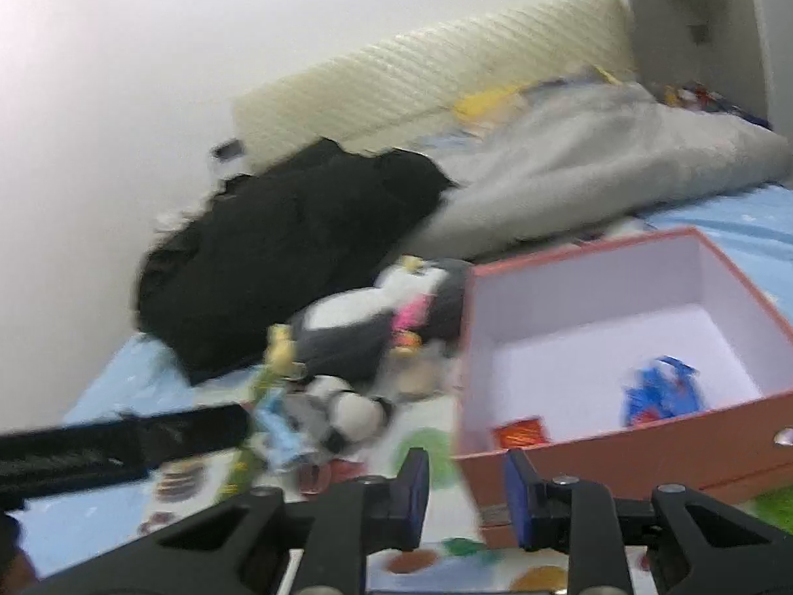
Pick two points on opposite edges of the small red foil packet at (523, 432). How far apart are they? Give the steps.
Physical size ≈ 5.4 cm
Edge pixels: (494, 437), (544, 430)
Apparent size = √((544 - 494)² + (437 - 430)²) = 50 px
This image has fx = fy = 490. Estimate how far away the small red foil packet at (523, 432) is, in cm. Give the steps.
Depth = focal length · physical size / apparent size = 490 · 5.4 / 50 = 52.9 cm
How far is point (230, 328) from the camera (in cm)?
79.1
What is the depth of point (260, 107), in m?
1.903
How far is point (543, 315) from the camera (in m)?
0.657
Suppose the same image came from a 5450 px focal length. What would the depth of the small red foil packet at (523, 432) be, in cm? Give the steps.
Depth = focal length · physical size / apparent size = 5450 · 5.4 / 50 = 588.6 cm
